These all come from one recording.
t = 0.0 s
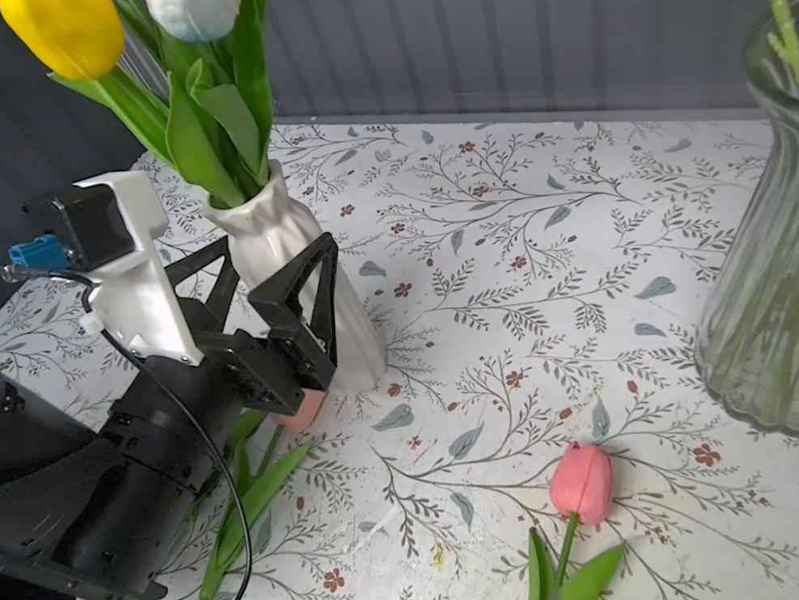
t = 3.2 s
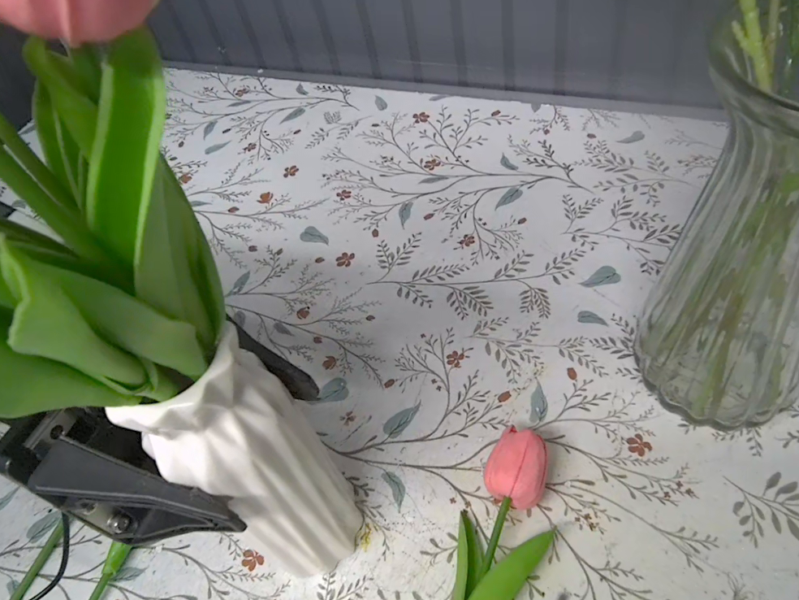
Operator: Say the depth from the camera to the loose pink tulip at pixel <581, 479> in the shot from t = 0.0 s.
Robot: Maybe 32 centimetres.
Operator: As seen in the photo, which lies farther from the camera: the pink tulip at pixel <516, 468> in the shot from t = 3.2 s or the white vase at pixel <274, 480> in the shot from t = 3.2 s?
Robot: It's the pink tulip.
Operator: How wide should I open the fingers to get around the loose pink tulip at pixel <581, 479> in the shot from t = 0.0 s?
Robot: About 4 centimetres.
